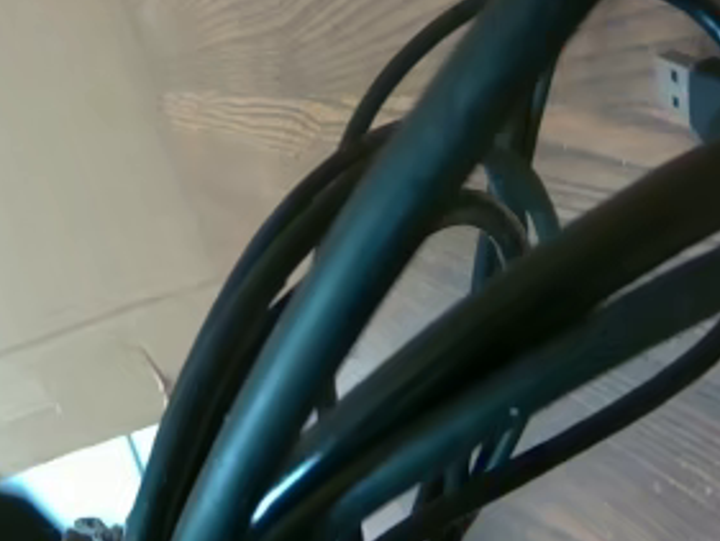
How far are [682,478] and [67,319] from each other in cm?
66.6

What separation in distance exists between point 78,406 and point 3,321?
0.117 metres

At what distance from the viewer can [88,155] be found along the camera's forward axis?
785 millimetres

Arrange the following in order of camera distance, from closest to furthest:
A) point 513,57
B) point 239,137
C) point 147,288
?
point 513,57 < point 239,137 < point 147,288

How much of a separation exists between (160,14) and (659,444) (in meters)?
0.553

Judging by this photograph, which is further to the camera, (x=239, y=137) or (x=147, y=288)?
(x=147, y=288)

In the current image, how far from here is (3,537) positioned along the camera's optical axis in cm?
18.2

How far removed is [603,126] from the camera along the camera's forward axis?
0.758ft

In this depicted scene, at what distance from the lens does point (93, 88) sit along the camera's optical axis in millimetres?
778

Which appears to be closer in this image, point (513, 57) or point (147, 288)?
point (513, 57)

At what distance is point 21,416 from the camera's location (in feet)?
2.604

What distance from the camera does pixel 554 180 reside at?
0.258 meters

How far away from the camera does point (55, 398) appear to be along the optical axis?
805 millimetres

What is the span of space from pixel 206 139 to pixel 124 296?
0.735ft

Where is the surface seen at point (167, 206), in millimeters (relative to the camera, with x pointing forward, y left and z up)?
(821, 195, 65)

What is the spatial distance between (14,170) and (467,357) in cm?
77.7

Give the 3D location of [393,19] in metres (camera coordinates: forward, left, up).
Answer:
(0.313, -0.011, 0.092)

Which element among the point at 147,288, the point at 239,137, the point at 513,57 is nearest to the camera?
the point at 513,57

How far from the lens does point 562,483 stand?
321mm

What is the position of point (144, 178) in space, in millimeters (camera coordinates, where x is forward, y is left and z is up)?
(808, 216, 92)

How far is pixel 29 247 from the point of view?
775 millimetres
